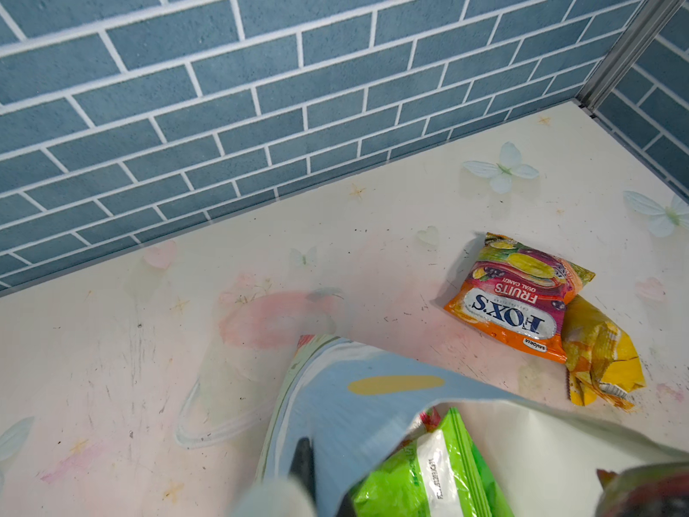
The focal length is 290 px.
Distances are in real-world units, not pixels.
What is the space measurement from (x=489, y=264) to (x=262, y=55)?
14.51 inches

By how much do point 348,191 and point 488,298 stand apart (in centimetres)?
26.6

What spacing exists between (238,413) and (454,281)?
13.39 inches

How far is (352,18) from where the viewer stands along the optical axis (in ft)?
1.161

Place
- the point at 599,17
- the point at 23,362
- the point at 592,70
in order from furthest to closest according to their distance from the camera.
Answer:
the point at 592,70 > the point at 599,17 > the point at 23,362

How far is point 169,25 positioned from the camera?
28.1 centimetres

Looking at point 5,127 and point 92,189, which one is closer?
point 5,127

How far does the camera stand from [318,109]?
0.423 meters

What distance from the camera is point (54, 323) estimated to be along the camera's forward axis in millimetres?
378

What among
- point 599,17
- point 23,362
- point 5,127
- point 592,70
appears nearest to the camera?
point 5,127

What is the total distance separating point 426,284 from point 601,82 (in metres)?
0.537

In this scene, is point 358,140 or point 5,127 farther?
point 358,140

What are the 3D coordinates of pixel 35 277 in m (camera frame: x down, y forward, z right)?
(0.027, 0.424, -0.515)

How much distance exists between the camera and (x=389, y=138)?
0.532 metres

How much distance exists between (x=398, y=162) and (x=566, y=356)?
36.3 cm

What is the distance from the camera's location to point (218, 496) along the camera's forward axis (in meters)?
0.297

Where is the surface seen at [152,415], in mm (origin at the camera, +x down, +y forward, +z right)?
(187, 330, -246)

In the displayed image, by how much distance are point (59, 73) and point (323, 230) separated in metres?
0.341

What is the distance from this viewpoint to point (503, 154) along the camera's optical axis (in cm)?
56.0

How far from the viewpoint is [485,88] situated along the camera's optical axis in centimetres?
53.7

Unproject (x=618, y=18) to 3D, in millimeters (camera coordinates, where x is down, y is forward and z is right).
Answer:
(-351, 548, 425)

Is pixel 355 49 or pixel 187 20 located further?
pixel 355 49

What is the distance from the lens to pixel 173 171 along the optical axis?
15.61 inches
